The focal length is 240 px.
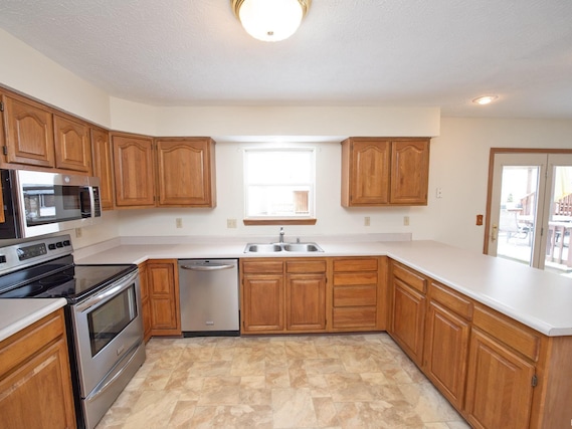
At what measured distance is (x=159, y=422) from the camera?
1.53m

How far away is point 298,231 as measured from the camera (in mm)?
2995

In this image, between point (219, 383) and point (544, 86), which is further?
point (544, 86)

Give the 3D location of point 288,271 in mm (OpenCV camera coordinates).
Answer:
(11, 577, 2460)

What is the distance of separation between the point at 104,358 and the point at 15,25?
2.03 m

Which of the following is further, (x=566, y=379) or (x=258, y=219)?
(x=258, y=219)

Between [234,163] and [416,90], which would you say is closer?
[416,90]

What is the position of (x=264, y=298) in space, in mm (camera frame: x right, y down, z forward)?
(-223, 855, 2460)

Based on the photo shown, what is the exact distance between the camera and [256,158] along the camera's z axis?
296 centimetres

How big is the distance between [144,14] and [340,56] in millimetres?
1185

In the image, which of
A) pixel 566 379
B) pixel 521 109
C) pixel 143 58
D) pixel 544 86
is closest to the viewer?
pixel 566 379

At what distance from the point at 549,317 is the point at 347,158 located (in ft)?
6.59

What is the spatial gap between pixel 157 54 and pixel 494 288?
8.37ft

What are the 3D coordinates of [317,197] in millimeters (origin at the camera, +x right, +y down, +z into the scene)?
(367, -209, 2990)

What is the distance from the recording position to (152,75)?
6.06 ft

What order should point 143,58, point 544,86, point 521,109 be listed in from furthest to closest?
point 521,109, point 544,86, point 143,58

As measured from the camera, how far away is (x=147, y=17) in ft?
4.07

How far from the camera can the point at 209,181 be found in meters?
2.62

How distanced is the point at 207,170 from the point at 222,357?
1.84 meters

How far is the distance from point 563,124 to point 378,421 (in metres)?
4.09

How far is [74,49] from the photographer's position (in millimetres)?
1493

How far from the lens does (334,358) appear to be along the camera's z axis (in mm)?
2203

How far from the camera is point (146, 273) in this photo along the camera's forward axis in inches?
90.5
